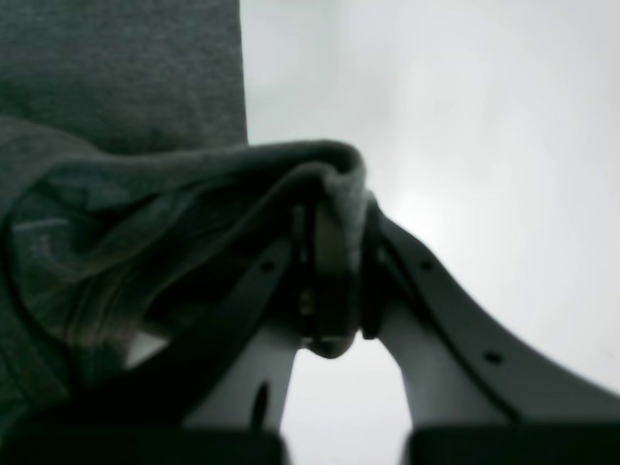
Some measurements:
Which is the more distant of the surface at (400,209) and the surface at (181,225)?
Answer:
surface at (400,209)
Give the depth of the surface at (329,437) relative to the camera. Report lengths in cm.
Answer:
20
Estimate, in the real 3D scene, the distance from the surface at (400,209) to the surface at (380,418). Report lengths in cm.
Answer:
13
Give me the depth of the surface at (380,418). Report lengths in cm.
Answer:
21
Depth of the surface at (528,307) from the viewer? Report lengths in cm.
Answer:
22
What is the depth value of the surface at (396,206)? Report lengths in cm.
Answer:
19
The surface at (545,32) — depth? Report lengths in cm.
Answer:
19
